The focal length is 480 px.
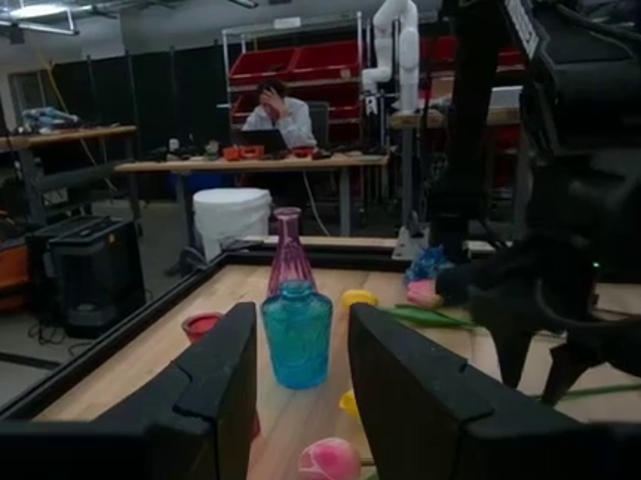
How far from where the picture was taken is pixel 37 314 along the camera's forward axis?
103.69 inches

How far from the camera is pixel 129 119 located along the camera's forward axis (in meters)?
4.842

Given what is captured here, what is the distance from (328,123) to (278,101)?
467 millimetres

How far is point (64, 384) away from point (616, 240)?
49.8cm

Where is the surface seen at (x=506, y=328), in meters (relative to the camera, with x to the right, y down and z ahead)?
(0.137, 0.066, 0.374)

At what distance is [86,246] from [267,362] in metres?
2.162

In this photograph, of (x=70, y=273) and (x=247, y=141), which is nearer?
(x=70, y=273)

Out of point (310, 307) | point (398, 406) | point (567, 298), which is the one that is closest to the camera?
point (398, 406)

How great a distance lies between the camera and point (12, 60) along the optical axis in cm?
493.4

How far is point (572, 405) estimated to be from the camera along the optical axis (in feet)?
1.472

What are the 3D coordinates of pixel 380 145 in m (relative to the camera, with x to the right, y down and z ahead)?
(0.384, -0.618, 3.227)

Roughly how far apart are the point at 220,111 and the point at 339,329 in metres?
4.376

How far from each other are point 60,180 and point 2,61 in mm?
2612

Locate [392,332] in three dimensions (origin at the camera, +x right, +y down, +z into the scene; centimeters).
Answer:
(1.3, 1.7, 9.1)

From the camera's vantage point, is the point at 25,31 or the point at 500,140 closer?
the point at 500,140

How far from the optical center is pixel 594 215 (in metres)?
0.320

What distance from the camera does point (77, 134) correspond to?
3528 mm

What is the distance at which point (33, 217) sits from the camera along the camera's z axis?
10.591 feet

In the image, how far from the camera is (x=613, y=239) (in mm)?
308

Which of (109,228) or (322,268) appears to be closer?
(322,268)

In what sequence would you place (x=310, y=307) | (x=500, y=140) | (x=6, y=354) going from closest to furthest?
(x=310, y=307) → (x=6, y=354) → (x=500, y=140)

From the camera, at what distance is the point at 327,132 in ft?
11.278

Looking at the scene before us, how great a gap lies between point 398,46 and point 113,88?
3.458 metres
